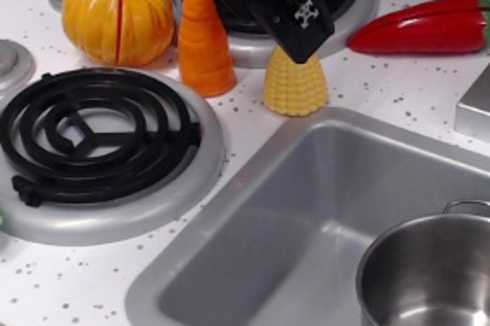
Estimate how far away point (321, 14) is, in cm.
50.3
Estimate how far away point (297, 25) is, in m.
0.485
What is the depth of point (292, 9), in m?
0.470
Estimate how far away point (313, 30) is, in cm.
50.6
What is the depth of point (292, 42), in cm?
49.1
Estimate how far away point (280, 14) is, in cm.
47.5
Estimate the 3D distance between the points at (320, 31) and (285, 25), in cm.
3.3
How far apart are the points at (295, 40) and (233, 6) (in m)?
0.070
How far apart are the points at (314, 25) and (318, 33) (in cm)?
0.6
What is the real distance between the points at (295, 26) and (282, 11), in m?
0.013
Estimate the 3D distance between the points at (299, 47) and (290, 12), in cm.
2.2
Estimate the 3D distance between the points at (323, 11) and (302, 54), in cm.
2.2
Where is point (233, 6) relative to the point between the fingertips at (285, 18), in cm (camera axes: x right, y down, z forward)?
-2.7, -0.9, 1.0
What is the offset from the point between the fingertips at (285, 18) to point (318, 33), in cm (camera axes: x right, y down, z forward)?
1.7, 1.3, -2.5
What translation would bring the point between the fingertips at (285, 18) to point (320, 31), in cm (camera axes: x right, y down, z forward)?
1.8, 1.3, -2.5
